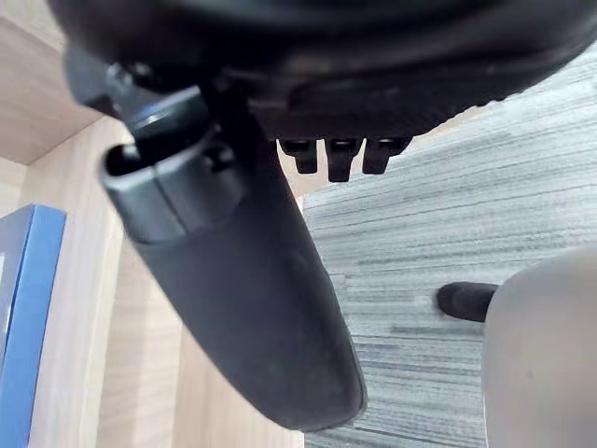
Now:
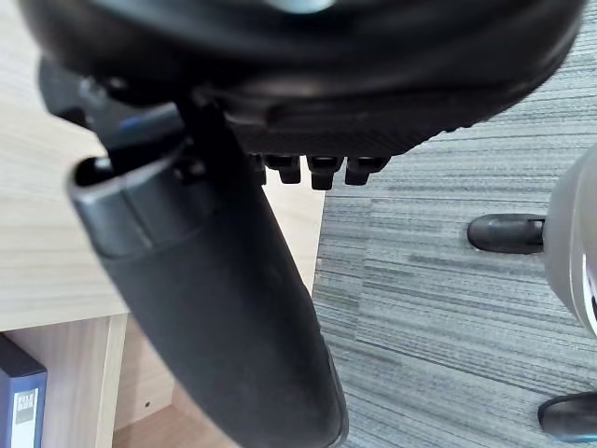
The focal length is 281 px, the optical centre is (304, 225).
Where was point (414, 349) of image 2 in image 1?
[415, 430]
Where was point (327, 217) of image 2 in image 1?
hidden
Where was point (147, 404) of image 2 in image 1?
out of view
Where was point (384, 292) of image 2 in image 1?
[374, 370]
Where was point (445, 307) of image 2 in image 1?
[435, 379]
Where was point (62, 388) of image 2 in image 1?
out of view
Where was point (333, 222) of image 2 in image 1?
hidden
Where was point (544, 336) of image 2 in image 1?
hidden
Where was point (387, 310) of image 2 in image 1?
[380, 389]
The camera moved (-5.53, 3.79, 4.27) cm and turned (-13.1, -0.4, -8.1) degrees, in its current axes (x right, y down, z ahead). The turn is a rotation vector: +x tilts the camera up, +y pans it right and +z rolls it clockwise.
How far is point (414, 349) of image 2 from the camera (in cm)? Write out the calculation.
Match in image 1: (415, 430)
Lens distortion: small
Corrected for the turn = (415, 430) rotated by (13.1, 0.4, 8.1) degrees = (381, 356)
Disparity in x = 381 - 414 = -33 px
Pixels from centre = 381 - 304 = 77 px
Depth = (focal length * move right - pixels from centre * move ahead) / disparity = (281 * (-5.53) - 77 * 4.27) / (-33) = (-1553.93 - 328.79) / (-33) = -1882.72 / (-33) = 57.1 cm
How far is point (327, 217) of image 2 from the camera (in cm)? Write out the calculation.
Match in image 1: hidden, so can't triangulate
Estimated depth: about 69.0 cm
